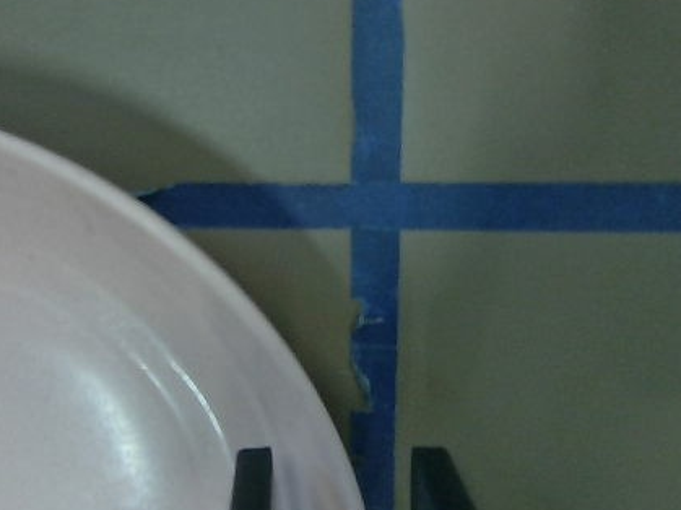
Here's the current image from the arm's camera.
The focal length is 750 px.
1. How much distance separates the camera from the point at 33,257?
15.4 centimeters
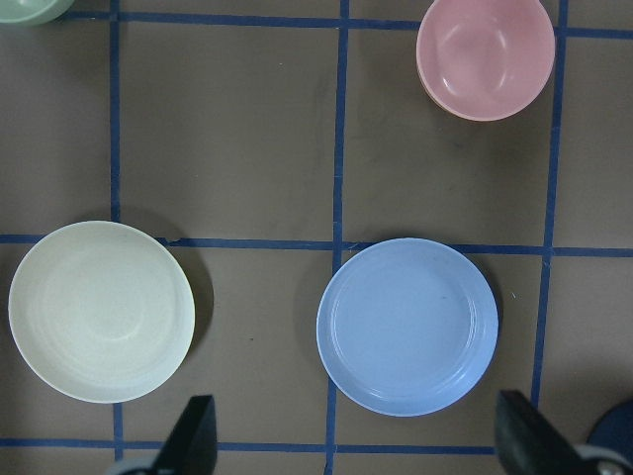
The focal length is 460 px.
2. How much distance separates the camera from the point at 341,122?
50.8 centimeters
